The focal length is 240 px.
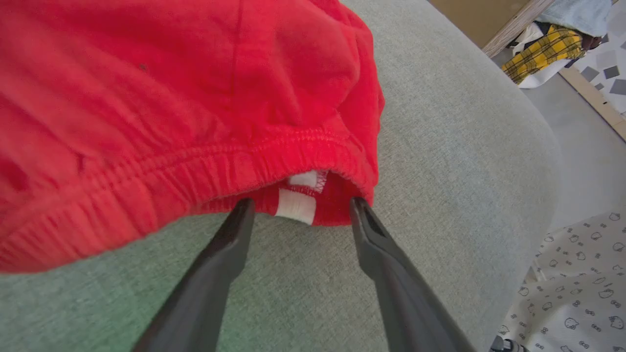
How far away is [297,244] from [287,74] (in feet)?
0.261

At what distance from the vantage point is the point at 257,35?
9.9 centimetres

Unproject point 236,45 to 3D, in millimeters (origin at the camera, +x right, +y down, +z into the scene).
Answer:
(-30, -50, 97)

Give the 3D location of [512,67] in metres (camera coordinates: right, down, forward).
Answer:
(0.864, -0.438, 1.001)

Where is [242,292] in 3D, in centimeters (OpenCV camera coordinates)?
(-2.9, 5.2, 10.0)

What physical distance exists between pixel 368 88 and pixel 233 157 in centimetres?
8.0

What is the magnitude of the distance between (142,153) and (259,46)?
6.1cm

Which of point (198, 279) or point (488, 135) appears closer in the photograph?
point (198, 279)

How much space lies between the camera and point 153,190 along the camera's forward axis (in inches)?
3.26

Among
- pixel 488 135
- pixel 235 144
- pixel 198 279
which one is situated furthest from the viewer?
pixel 488 135

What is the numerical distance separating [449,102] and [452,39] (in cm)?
13.7

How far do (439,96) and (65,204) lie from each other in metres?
0.252

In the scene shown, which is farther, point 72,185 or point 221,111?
point 221,111

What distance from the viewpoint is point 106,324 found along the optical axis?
3.19 inches

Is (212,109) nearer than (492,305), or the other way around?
(212,109)

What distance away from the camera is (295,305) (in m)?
0.107

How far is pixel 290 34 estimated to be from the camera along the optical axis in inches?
4.16

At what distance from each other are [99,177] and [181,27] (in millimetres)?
63

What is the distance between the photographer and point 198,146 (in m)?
0.092

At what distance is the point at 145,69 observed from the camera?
0.094 m

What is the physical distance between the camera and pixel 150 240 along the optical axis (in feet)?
0.312

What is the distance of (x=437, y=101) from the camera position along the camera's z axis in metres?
0.211

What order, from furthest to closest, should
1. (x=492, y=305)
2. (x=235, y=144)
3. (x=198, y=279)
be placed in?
1. (x=492, y=305)
2. (x=235, y=144)
3. (x=198, y=279)
